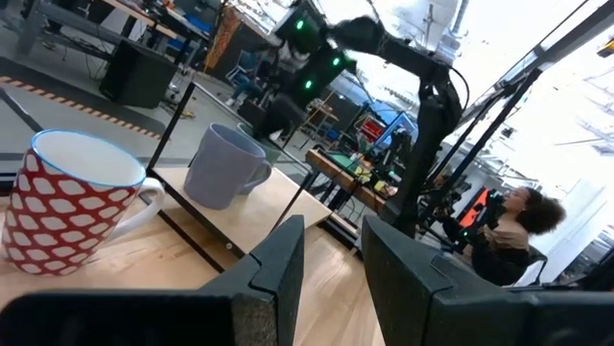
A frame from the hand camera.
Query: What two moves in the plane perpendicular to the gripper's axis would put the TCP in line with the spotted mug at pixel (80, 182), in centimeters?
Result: left: 17.8 cm; down: 2.6 cm
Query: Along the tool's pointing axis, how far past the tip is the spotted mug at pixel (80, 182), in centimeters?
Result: 11.3 cm
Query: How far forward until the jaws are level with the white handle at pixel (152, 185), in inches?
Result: 7.1 in
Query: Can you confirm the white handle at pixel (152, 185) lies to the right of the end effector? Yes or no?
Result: no
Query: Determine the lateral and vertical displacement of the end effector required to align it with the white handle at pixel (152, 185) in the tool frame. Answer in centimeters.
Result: left: 16.2 cm; down: 5.6 cm
